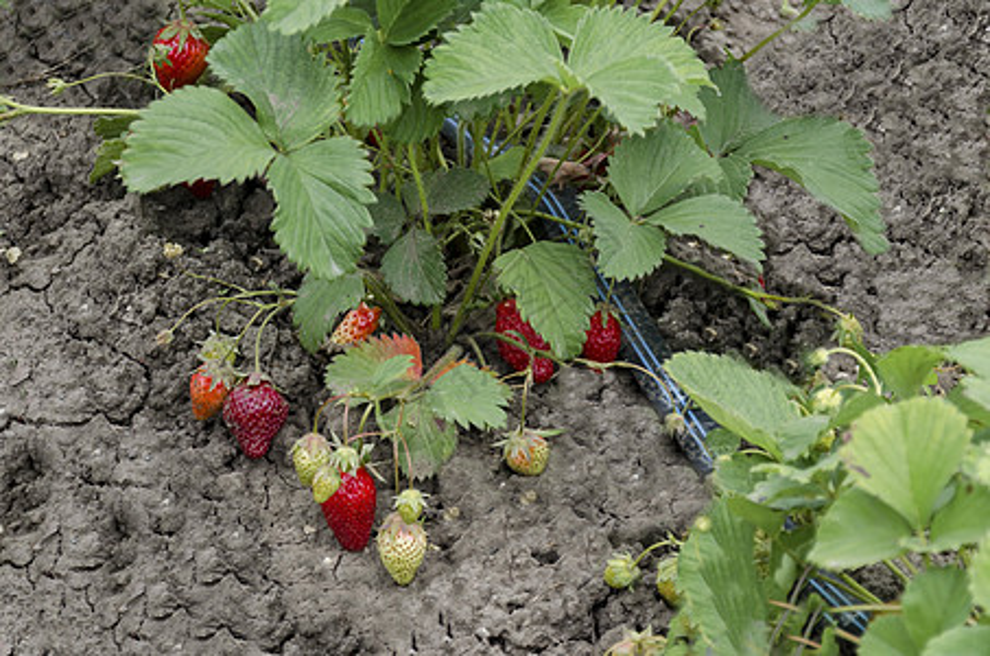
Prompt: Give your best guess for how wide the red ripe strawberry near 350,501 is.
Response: 1 in

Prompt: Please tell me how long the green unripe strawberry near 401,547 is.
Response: 1 in

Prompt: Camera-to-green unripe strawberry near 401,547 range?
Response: 28 in

